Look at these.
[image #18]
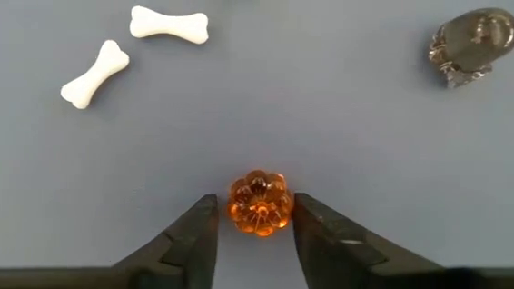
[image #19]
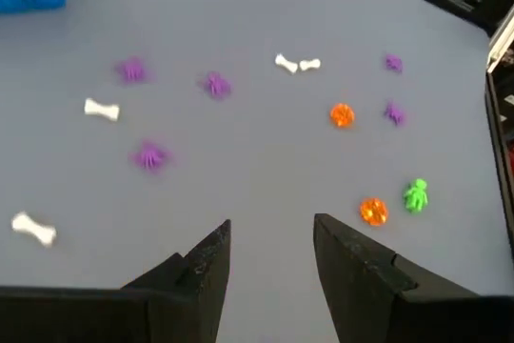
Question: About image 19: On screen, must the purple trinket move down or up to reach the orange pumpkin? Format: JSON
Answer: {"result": "down"}

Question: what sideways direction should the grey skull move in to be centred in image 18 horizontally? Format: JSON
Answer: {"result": "left"}

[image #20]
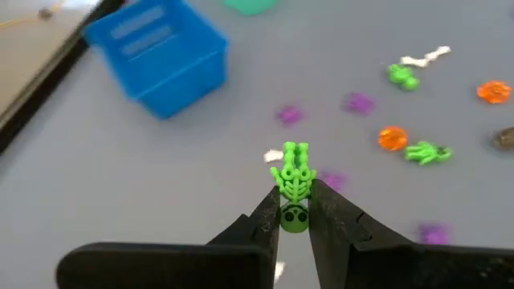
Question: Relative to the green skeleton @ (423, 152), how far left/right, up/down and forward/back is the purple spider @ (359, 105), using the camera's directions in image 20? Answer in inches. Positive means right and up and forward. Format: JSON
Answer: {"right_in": -1.6, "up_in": 2.0, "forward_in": 1.7}

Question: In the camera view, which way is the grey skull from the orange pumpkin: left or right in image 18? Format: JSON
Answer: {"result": "right"}

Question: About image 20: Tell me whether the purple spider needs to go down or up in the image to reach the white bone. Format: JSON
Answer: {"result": "down"}

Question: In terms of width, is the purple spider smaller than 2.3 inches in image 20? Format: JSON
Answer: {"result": true}

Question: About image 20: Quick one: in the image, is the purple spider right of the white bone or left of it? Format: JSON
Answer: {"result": "right"}

